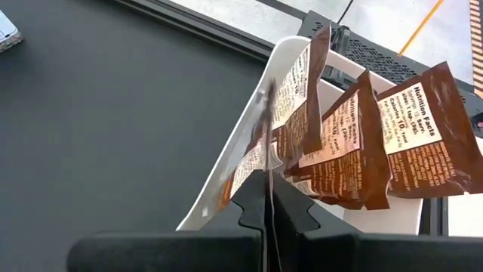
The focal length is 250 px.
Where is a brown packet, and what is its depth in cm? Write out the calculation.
Location: (430, 142)
Opposite edges: (424, 72), (437, 196)
Size in pixels = sqrt((437 - 424)^2 + (196 - 72)^2) = 125 px
True size: about 8.1 cm
Depth = focal length * true size / size in pixels = 250 * 8.1 / 125 = 16.2 cm
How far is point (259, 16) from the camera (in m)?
1.463
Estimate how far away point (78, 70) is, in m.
0.236
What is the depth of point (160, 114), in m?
0.236
